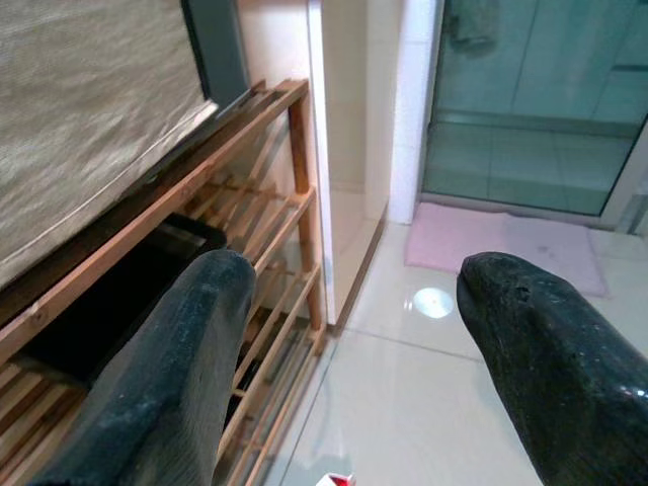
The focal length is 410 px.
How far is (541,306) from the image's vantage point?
6.9 centimetres

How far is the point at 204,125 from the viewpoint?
413 mm

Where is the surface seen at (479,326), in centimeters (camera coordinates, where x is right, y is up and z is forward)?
(3.4, -2.0, 9.1)

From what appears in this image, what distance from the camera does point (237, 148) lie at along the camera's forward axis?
45.2 cm

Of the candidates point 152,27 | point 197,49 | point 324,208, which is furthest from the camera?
point 324,208

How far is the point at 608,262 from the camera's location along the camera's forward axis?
1107 mm

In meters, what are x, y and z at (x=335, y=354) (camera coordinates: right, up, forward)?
(0.025, -0.271, 0.941)

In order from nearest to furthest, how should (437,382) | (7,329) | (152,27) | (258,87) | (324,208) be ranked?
(7,329) < (152,27) < (258,87) < (324,208) < (437,382)

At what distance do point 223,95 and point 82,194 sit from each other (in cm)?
20.6

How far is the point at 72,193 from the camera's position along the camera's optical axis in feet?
0.936

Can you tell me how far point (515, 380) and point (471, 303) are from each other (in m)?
0.021

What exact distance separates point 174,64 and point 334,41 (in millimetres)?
300

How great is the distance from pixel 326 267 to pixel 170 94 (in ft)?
1.686

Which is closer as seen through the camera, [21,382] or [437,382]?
[21,382]

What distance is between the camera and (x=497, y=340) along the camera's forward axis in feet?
0.272

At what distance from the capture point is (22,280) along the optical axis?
0.281 m

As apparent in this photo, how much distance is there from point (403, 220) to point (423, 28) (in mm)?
536

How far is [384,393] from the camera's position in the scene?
86.9 cm

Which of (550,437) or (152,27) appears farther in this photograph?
(152,27)

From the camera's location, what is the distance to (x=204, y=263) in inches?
3.32

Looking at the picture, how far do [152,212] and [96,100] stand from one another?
0.316ft

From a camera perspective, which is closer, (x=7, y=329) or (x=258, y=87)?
(x=7, y=329)

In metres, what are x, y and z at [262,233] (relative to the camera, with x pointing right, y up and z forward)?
(-0.095, 0.005, 0.628)
